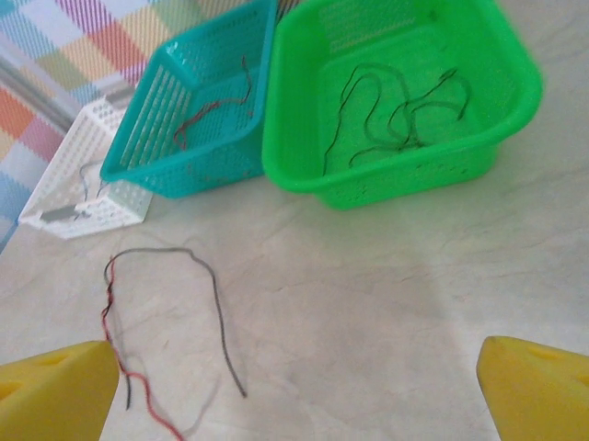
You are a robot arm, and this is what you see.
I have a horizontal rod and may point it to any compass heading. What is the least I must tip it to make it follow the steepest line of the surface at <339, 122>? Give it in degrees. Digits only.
1
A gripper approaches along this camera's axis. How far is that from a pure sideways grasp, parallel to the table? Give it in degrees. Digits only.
49
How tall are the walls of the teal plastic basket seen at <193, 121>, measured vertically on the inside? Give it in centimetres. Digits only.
10
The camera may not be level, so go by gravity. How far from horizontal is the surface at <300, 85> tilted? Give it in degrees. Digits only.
77
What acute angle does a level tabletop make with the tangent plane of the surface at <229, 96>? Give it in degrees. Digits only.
0
